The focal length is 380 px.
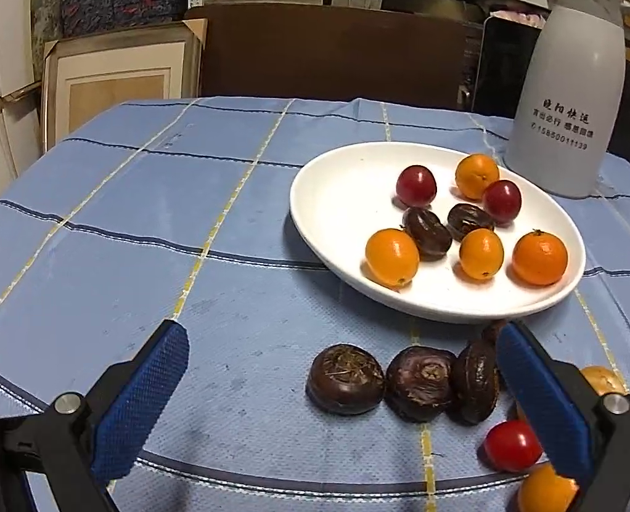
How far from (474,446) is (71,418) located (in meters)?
0.19

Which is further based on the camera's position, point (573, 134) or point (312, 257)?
point (573, 134)

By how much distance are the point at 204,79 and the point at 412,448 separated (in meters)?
1.18

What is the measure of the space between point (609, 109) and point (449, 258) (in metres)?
0.31

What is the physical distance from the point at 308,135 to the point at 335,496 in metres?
0.43

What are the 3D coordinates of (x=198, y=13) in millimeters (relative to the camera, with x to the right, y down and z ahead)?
(-383, -746, 970)

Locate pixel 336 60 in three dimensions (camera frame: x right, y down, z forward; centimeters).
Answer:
(5.9, -59.3, 104.3)

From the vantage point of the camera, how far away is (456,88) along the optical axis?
107.1 cm

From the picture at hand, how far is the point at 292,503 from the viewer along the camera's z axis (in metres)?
0.15

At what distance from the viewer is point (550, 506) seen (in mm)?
117

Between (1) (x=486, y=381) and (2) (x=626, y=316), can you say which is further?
(2) (x=626, y=316)

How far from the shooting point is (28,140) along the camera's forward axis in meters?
1.08

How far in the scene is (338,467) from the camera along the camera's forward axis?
0.17 m

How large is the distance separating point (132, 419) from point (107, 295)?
201 mm

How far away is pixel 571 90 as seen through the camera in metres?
0.33

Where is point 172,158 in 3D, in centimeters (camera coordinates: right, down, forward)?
(-17.0, -11.3, 41.8)

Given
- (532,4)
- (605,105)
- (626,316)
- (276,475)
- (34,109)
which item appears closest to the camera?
(276,475)

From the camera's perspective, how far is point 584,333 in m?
0.23

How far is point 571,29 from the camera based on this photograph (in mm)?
306

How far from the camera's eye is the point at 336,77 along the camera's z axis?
107.2 centimetres

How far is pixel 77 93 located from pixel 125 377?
4.483 ft

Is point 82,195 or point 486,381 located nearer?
point 486,381

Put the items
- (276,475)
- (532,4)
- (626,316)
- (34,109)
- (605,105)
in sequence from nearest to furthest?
(276,475)
(626,316)
(605,105)
(532,4)
(34,109)
